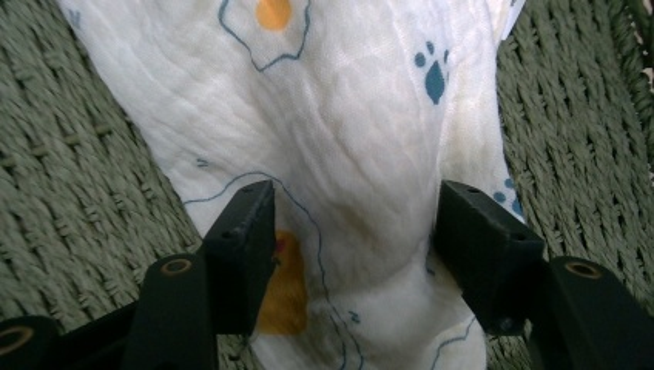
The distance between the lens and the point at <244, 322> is 7.2 cm.
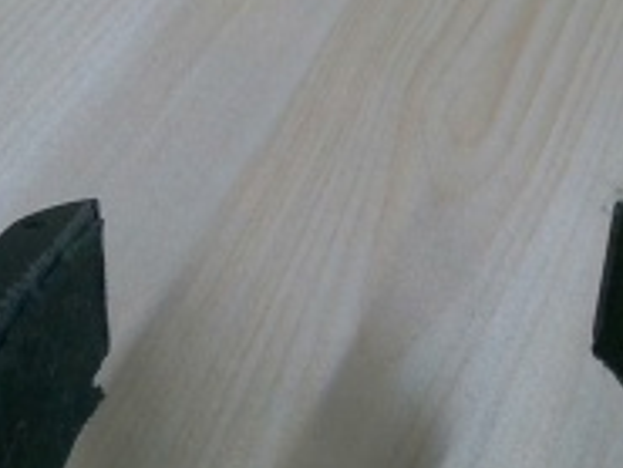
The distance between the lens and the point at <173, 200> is 13.1 cm.
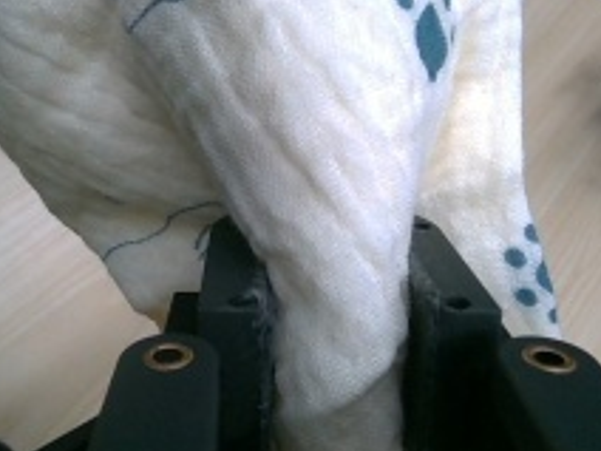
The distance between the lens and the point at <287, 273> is 8.4 cm.
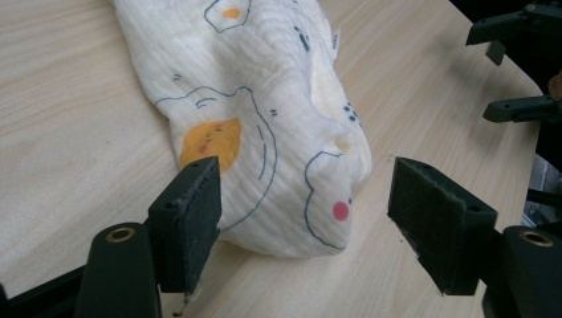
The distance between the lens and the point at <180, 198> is 7.1 cm.
